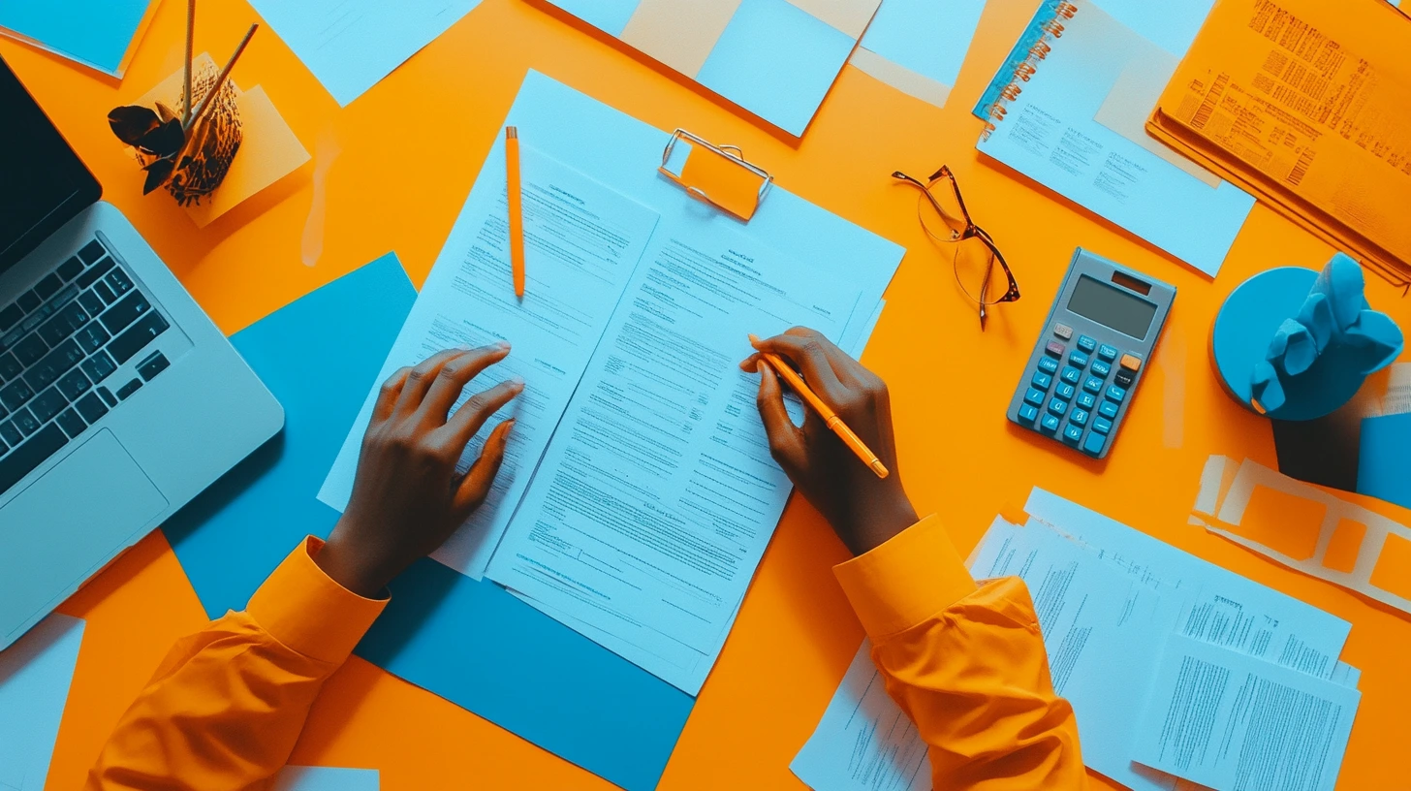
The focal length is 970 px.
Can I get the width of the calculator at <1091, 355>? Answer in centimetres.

7.3

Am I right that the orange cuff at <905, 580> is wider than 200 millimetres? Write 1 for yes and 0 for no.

0

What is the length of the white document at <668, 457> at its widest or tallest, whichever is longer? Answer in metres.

0.290

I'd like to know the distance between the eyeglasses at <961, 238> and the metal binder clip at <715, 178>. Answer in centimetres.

17.3

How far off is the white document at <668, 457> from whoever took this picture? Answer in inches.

25.9

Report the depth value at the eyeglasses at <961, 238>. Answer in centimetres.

66.6

